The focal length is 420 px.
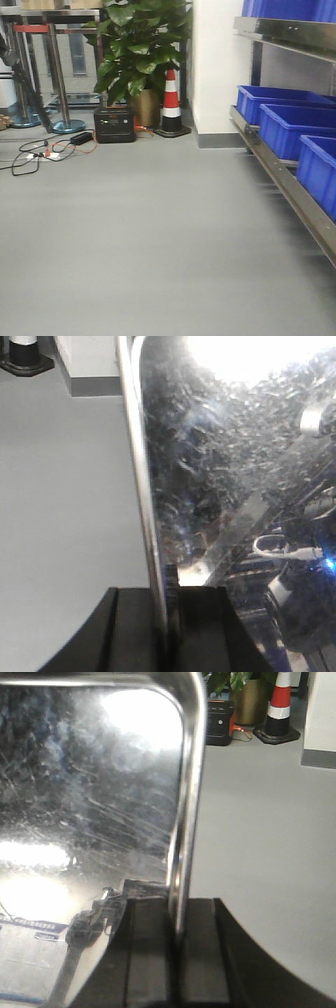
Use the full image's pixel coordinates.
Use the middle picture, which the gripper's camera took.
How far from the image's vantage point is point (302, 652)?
218 millimetres

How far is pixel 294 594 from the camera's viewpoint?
8.27 inches

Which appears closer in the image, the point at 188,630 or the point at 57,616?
the point at 188,630

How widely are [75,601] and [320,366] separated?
4.820ft

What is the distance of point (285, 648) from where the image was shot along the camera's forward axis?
214mm

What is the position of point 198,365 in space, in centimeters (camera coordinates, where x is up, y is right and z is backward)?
(5.2, 1.1, -15.8)

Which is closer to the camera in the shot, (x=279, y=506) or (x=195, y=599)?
(x=195, y=599)

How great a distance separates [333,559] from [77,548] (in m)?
1.441

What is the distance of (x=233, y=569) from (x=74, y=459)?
1.703 m

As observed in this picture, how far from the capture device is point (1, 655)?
48.39 inches

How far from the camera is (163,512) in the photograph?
0.153 metres

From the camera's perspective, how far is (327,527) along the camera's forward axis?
0.672ft

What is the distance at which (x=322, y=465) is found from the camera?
19.6 centimetres

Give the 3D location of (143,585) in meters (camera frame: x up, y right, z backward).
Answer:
(-0.345, -0.104, -1.779)

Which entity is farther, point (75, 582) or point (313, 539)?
point (75, 582)

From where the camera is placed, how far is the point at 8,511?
1557 millimetres

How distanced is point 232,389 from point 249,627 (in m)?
0.115
